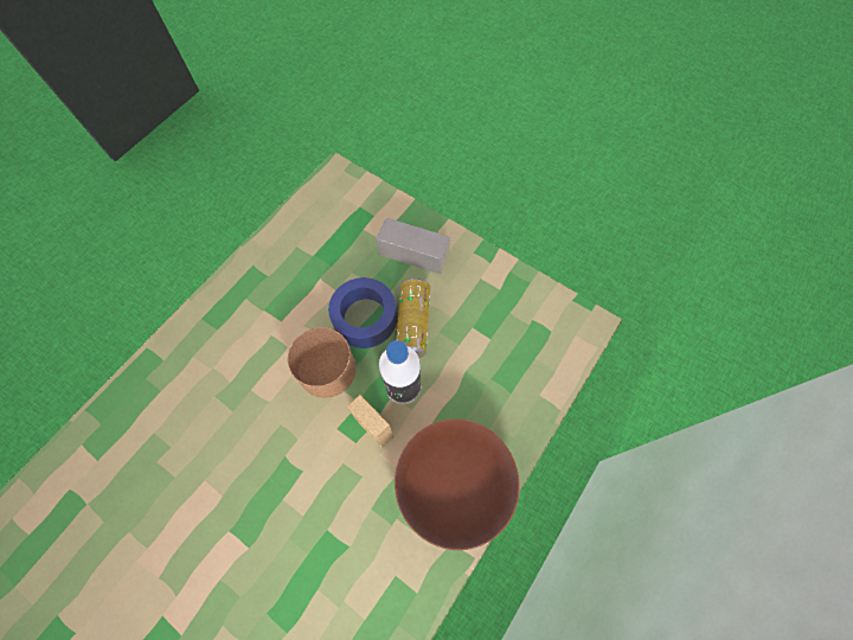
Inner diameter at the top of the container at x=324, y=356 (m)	0.097
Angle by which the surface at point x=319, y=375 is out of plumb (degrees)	90
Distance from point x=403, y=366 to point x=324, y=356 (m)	0.225
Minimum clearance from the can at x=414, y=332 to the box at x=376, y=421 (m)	0.103
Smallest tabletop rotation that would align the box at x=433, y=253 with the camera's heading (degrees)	70
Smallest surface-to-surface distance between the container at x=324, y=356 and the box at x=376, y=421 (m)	0.052
